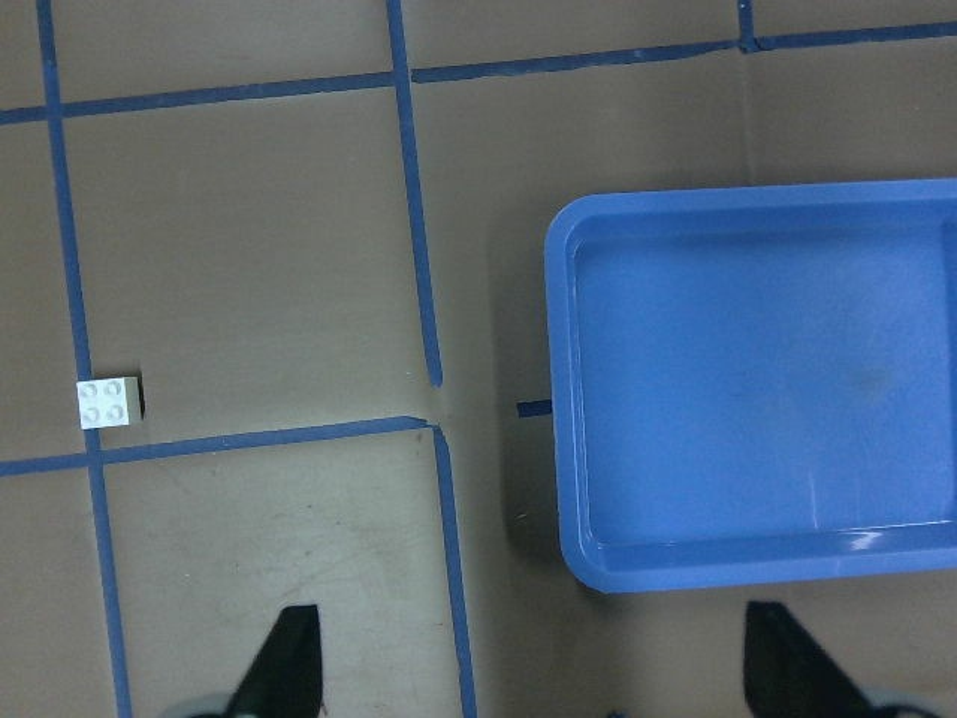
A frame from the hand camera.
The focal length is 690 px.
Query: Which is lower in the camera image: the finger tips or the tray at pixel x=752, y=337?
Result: the finger tips
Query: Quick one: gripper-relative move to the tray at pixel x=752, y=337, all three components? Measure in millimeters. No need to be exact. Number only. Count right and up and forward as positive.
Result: 180, 39, 337
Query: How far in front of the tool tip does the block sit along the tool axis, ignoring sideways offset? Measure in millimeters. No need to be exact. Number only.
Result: 320
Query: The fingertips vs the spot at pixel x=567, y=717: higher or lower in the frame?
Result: higher
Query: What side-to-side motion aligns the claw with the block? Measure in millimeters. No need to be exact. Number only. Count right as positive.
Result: -272
